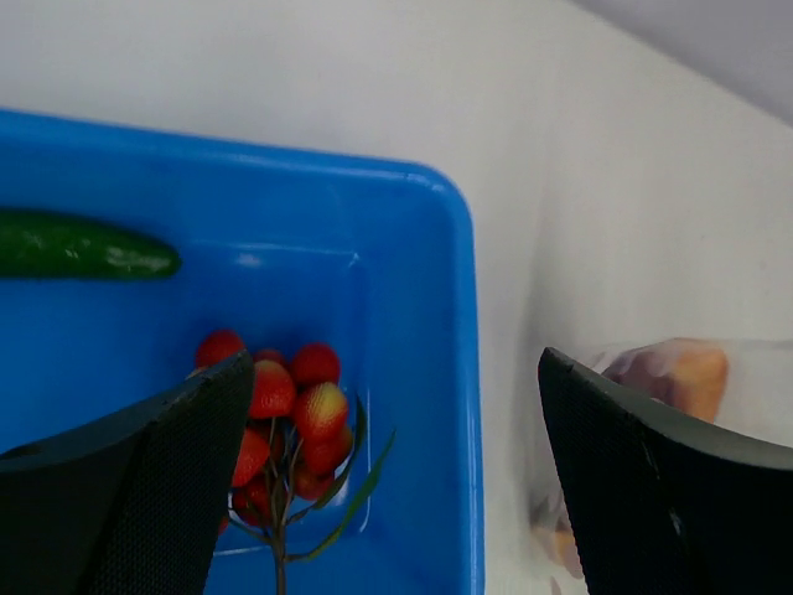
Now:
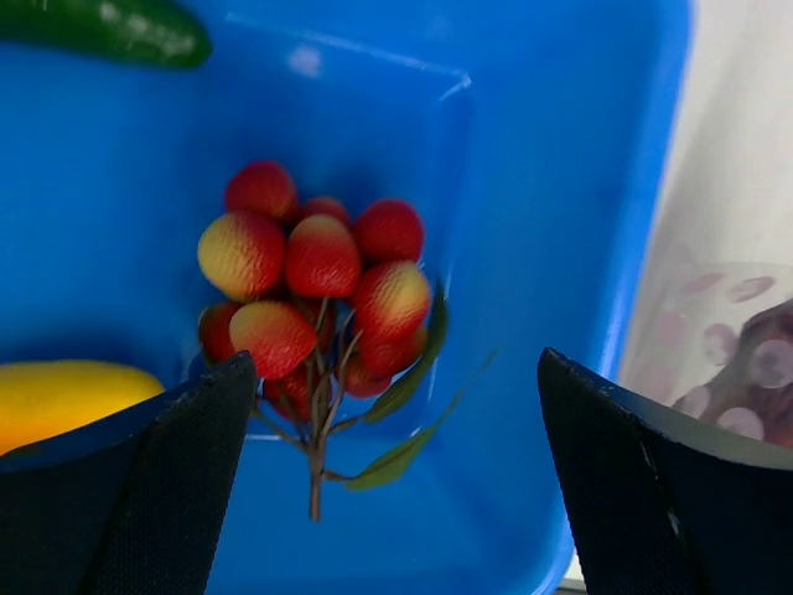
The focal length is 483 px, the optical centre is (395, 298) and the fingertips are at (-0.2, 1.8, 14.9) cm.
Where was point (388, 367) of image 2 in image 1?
[328, 464]
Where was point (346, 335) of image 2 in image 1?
[291, 445]
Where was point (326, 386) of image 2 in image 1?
[281, 487]
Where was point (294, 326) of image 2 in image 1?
[251, 440]
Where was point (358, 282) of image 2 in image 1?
[295, 401]
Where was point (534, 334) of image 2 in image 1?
[425, 415]
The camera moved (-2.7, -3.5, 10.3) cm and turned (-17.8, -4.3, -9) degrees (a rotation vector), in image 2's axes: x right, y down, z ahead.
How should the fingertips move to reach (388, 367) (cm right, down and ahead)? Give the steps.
Same point in image 1: (328, 464)
Lens distortion: small
Corrected for the turn = (328, 464) rotated by (17.8, 4.3, 9) degrees = (355, 299)
Shift in y = 299 - 367 = -68 px
Pixels from centre = 299 - 298 = 1 px
Depth = (focal length · move down - pixels from centre · move ahead) / shift = (483 · (-3.5) - 1 · 10.3) / (-68) = (-1690.5 - 10.3) / (-68) = -1700.8 / (-68) = 25.0 cm
Right of the camera = (x - centre x) · depth / focal length = (388 - 395) · 25.0 / 483 = -0.4 cm
Down from the camera = (y - centre y) · depth / focal length = (367 - 298) · 25.0 / 483 = 3.6 cm
From the fingertips = (right, down, depth) - fingertips = (-0.4, 3.6, 25.0) - (-0.2, 1.8, 14.9) = (-0.2, 1.8, 10.1) cm
Between the fingers? no
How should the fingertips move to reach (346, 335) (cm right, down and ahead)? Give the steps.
Same point in image 1: (291, 445)
Lens distortion: small
Corrected for the turn = (291, 445) rotated by (17.8, 4.3, 9) degrees = (323, 276)
Shift in y = 276 - 335 = -59 px
Pixels from centre = 276 - 298 = -22 px
Depth = (focal length · move down - pixels from centre · move ahead) / shift = (483 · (-3.5) - (-22) · 10.3) / (-59) = (-1690.5 - (-226.6)) / (-59) = -1463.9 / (-59) = 24.8 cm
Right of the camera = (x - centre x) · depth / focal length = (346 - 395) · 24.8 / 483 = -2.5 cm
Down from the camera = (y - centre y) · depth / focal length = (335 - 298) · 24.8 / 483 = 1.9 cm
From the fingertips = (right, down, depth) - fingertips = (-2.5, 1.9, 24.8) - (-0.2, 1.8, 14.9) = (-2.3, 0.1, 9.9) cm
Between the fingers? no
